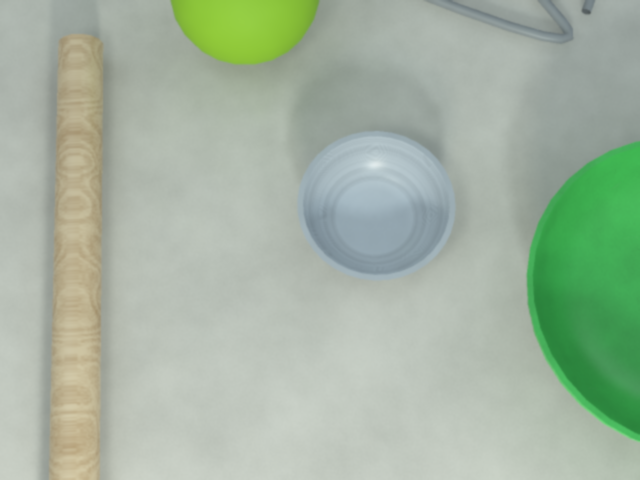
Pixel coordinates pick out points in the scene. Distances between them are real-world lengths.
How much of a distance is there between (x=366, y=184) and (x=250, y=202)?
0.210ft

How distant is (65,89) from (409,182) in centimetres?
19.2

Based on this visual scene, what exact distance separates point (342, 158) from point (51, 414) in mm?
200

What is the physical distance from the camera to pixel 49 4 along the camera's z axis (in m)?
0.637

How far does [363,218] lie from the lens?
1.951 ft

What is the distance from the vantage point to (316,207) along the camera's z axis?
0.588m

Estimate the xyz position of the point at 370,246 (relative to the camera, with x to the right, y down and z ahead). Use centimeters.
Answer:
(2.7, 0.3, 59.0)

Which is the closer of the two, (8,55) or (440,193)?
(440,193)

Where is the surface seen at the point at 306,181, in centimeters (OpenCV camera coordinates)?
(-0.7, -3.1, 57.8)

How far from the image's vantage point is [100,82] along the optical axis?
0.604m

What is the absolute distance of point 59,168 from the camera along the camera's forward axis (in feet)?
1.912

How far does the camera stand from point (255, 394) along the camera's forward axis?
570 millimetres

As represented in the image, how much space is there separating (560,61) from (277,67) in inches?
6.34

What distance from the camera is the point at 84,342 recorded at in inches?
21.78

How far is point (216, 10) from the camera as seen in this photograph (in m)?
0.565

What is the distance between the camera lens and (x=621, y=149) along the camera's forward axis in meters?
0.565

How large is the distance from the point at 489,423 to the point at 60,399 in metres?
0.217

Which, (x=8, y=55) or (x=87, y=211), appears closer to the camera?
(x=87, y=211)

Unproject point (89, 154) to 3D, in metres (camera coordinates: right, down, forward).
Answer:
(-0.122, -0.045, 0.584)

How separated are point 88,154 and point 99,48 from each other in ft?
0.214
